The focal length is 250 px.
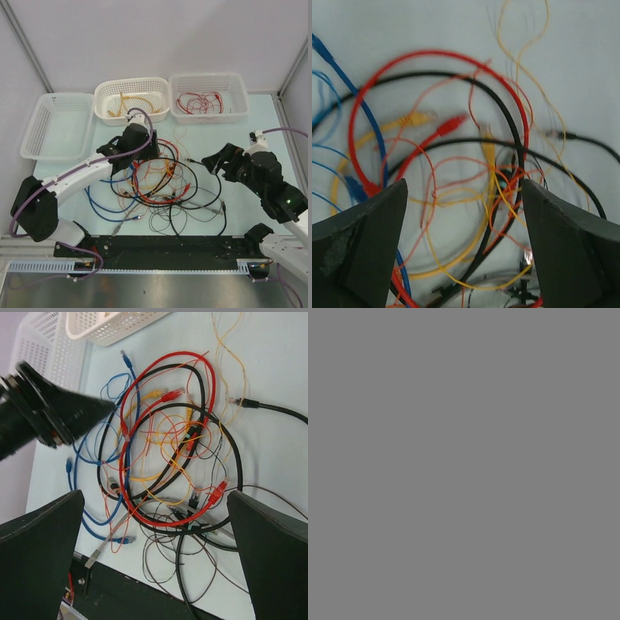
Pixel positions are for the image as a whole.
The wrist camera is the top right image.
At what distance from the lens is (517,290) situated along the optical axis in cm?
29.5

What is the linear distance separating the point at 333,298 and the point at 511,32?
32.4cm

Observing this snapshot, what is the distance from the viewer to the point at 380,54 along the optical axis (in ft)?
0.89

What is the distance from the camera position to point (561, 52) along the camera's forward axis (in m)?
0.33

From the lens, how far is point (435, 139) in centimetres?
28.3

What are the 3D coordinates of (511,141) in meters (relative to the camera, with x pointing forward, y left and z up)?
(0.307, -0.055, 0.015)

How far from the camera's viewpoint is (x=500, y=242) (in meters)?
0.29

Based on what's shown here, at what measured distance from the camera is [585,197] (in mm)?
335

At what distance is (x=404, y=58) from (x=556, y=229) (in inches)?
9.81

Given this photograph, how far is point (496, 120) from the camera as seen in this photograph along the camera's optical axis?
0.30 m

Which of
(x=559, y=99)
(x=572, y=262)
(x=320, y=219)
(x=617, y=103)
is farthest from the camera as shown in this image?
(x=617, y=103)

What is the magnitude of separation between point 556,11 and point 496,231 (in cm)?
29.5

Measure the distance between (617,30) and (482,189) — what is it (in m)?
0.30

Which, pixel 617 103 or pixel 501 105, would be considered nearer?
pixel 501 105

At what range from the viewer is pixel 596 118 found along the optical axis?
34.2 centimetres

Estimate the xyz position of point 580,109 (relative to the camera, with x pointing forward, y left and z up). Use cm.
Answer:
(33.6, -15.3, 6.0)

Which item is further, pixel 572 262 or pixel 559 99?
pixel 559 99
